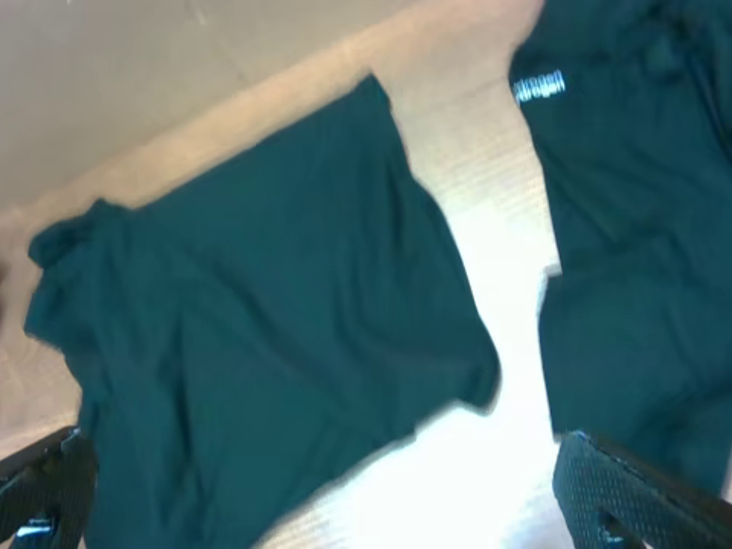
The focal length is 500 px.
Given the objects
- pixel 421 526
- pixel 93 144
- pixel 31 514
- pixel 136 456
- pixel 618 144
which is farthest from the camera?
pixel 93 144

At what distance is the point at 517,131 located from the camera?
56.8cm

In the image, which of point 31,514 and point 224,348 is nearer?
point 31,514

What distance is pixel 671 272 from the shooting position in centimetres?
46.9

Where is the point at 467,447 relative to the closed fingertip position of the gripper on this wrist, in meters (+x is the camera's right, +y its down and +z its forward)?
(0.104, 0.132, 0.389)

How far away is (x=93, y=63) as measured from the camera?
0.581 meters

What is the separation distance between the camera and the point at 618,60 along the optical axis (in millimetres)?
544

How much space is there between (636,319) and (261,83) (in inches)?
21.84

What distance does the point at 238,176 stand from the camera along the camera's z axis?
0.654 metres

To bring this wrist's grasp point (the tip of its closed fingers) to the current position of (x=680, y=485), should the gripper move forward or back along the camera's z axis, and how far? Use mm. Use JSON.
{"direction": "back", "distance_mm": 22}

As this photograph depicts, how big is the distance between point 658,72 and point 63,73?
26.56 inches

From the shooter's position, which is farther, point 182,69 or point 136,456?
point 182,69

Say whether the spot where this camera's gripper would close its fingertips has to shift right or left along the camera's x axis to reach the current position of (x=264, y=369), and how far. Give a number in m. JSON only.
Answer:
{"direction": "left", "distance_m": 0.108}

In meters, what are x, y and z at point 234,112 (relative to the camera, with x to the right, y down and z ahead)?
(-0.190, -0.233, 0.694)

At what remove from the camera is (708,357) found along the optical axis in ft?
1.461

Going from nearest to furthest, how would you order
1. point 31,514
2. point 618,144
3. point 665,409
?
point 31,514 < point 665,409 < point 618,144

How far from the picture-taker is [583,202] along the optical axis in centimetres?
51.6

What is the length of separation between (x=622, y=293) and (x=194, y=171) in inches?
21.50

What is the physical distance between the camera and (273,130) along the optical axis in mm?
664

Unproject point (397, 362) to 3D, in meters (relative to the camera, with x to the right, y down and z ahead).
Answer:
(0.031, 0.092, 0.522)

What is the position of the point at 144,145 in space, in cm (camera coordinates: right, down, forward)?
(-33.8, -19.6, 72.5)

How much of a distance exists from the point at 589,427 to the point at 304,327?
298 millimetres

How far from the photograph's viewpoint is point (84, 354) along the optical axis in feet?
2.030

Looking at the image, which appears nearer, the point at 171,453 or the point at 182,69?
the point at 171,453

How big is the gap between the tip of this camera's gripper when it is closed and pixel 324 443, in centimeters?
44.6

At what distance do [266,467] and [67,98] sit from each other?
20.86 inches

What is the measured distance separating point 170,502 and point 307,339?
0.769 feet
